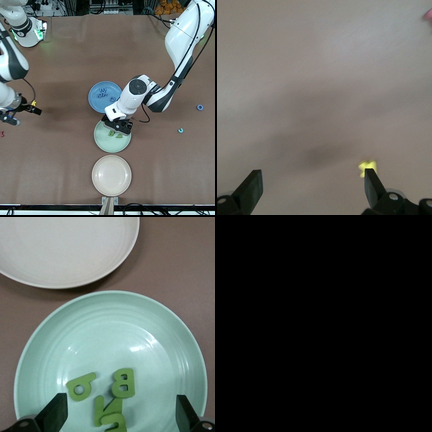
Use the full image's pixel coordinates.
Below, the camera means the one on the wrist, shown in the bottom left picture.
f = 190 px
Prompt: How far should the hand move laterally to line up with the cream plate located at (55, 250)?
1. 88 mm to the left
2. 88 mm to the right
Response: 1

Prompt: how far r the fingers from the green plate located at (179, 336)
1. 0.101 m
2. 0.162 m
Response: 1

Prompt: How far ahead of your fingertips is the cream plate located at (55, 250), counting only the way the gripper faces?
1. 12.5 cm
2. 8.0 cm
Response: 2

